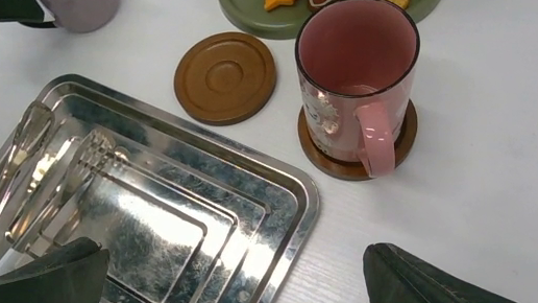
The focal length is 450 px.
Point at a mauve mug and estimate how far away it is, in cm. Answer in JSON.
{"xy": [357, 47], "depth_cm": 34.7}
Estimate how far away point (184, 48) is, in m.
0.505
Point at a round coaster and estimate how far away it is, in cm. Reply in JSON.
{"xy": [224, 75], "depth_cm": 47.3}
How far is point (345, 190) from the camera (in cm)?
40.9
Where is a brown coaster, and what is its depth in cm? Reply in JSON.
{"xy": [347, 171], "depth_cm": 40.5}
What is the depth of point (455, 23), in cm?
44.5
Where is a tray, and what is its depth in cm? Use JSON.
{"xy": [200, 211], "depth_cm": 43.1}
